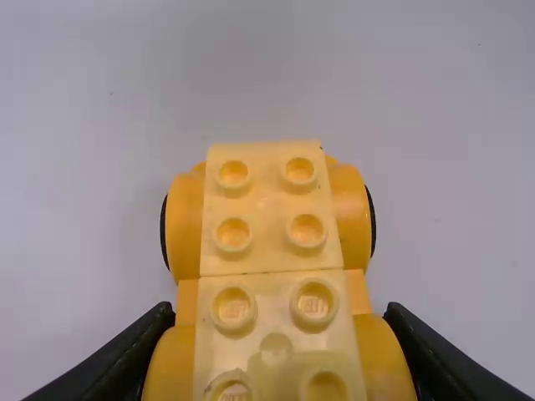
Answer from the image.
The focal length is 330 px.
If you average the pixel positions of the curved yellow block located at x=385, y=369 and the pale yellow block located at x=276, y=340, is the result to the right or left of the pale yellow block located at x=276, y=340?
Right.
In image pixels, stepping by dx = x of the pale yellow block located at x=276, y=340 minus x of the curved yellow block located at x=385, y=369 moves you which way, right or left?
Left.
